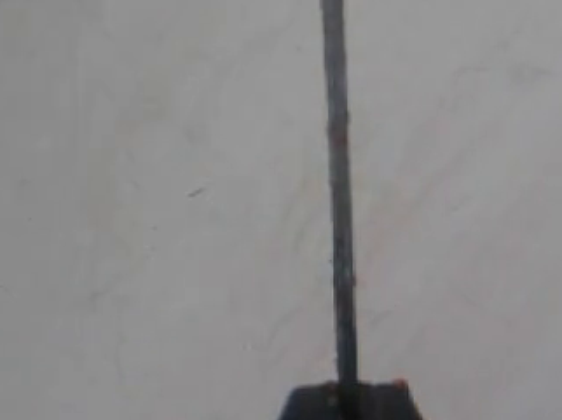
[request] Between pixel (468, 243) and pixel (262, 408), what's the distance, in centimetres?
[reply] 8.0 cm
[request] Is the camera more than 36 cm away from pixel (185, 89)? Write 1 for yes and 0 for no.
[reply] 0
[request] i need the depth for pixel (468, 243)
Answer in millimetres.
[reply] 234 mm
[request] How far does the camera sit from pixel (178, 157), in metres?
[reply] 0.257 m
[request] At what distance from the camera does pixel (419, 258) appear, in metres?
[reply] 0.239 m
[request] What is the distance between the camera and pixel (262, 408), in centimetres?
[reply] 25.8 cm
